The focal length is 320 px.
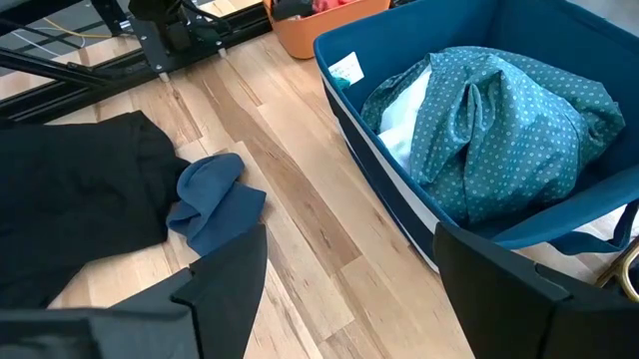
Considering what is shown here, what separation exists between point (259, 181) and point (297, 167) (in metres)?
0.05

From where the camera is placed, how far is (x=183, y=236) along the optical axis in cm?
38.2

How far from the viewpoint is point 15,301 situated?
0.32 meters

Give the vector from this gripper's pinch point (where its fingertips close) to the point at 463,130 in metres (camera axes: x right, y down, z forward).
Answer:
(0.119, -0.065, 0.191)

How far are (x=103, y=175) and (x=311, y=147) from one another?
0.833 feet

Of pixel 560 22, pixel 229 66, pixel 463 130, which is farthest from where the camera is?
pixel 229 66

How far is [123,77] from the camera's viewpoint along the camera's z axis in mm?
542

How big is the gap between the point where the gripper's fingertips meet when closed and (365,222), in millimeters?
266

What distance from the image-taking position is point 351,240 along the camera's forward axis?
360 mm

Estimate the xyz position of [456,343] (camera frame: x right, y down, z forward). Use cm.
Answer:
(12.1, 15.0, 29.4)

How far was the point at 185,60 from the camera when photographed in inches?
21.81

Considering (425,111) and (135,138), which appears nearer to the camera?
(425,111)

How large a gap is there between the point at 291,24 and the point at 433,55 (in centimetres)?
23.3

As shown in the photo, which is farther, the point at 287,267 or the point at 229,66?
the point at 229,66

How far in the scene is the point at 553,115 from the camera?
309 mm

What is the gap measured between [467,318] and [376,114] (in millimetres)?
365

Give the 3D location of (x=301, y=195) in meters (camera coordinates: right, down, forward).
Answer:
(-0.029, 0.020, 0.400)

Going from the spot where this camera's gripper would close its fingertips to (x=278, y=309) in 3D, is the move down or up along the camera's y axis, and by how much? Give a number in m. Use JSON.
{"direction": "down", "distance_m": 0.112}

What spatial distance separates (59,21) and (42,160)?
0.58m

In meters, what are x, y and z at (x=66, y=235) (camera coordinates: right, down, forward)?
(-0.284, 0.062, 0.352)

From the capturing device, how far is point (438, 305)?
31.4cm

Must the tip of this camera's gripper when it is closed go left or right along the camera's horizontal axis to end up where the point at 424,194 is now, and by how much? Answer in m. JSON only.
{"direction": "right", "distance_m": 0.063}

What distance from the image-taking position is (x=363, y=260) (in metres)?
0.35

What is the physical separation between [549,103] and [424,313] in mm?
239

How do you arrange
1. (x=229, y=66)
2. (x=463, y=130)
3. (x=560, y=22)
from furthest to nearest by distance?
(x=229, y=66), (x=560, y=22), (x=463, y=130)

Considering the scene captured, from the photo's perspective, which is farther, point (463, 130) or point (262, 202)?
point (262, 202)

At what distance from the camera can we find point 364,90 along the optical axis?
424mm
